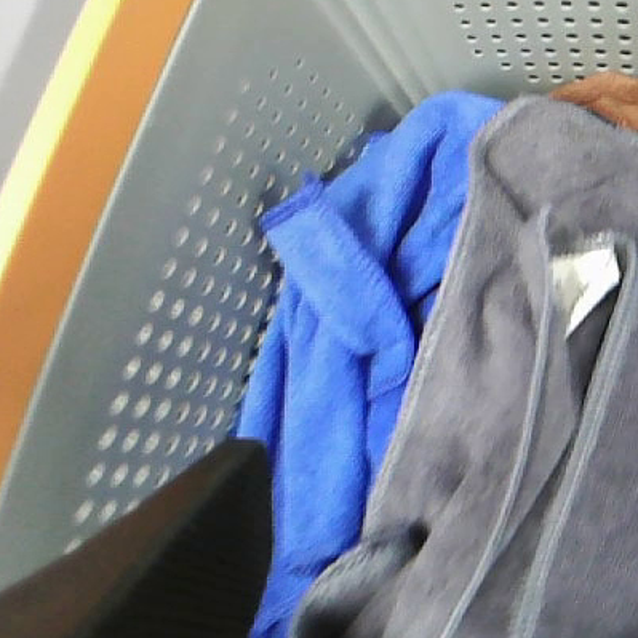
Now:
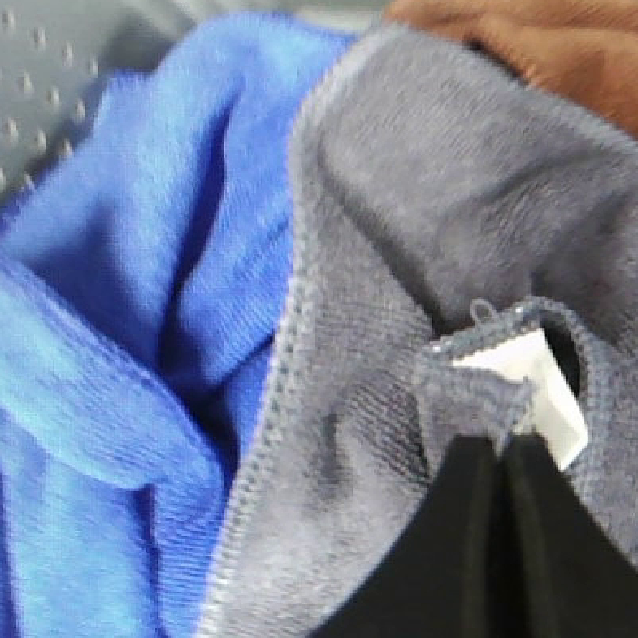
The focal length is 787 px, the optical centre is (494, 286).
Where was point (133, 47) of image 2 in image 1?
[383, 120]
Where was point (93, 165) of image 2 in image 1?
[360, 170]
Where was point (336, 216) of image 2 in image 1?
[493, 184]
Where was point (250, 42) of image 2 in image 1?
[452, 106]
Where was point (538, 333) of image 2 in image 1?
[610, 250]
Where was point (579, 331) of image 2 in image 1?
[632, 246]
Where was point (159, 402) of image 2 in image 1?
[383, 294]
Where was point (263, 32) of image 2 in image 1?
[459, 101]
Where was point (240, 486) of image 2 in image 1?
[426, 336]
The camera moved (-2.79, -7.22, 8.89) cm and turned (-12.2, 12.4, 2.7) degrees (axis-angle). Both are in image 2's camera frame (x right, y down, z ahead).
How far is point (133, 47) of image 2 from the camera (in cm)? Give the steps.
In image 1: (383, 120)
Lens distortion: small
Without the rotation = (383, 120) rotated by (12.2, -12.4, -2.7) degrees = (171, -73)
Parallax in y = -73 − 47 = -120 px
Pixels from centre = -73 − 286 = -359 px
Depth = (focal length × move down − pixels from centre × move ahead) / parallax = (787 × (-7.22) − (-359) × 8.89) / (-120) = (-5682.14 − (-3191.51)) / (-120) = -2490.63 / (-120) = 20.8 cm
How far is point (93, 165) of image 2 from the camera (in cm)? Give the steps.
In image 1: (360, 170)
Lens distortion: small
Without the rotation = (360, 170) rotated by (12.2, -12.4, -2.7) degrees = (150, -13)
Parallax in y = -13 − 165 = -178 px
Pixels from centre = -13 − 286 = -299 px
Depth = (focal length × move down − pixels from centre × move ahead) / parallax = (787 × (-7.22) − (-299) × 8.89) / (-178) = (-5682.14 − (-2658.11)) / (-178) = -3024.03 / (-178) = 17.0 cm
